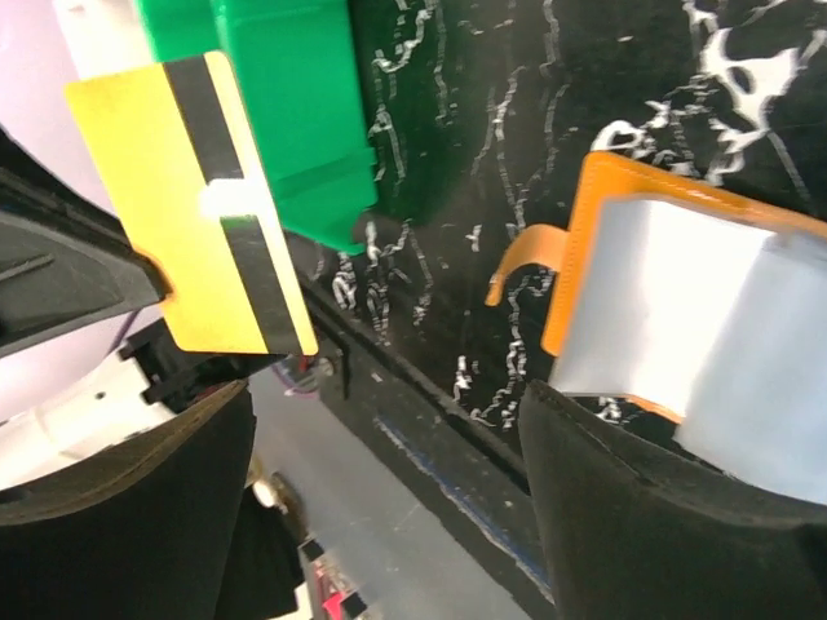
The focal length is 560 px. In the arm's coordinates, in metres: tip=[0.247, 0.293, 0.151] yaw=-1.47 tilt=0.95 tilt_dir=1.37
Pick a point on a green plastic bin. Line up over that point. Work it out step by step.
Green plastic bin: at (283, 38)
Going straight down, the gripper lands at: (610, 269)
Error right in the image: about -0.193 m
Error up in the image: about 0.052 m
Image right, in the arm's axes = (cos(yaw), sin(yaw)) = (cos(-1.47), sin(-1.47)) = (0.101, -0.995)
Image up, in the arm's axes = (-sin(yaw), cos(yaw)) = (0.995, 0.101)
Move = error right * image right + error up * image up = -0.193 * (0.101, -0.995) + 0.052 * (0.995, 0.101) = (0.032, 0.197) m
Target = tip + move = (0.247, 0.293) + (0.032, 0.197) = (0.279, 0.490) m
Length of the move = sqrt(0.032^2 + 0.197^2) = 0.200 m
Lined up already (within 0.02 m)? 0.200 >= 0.02, so no
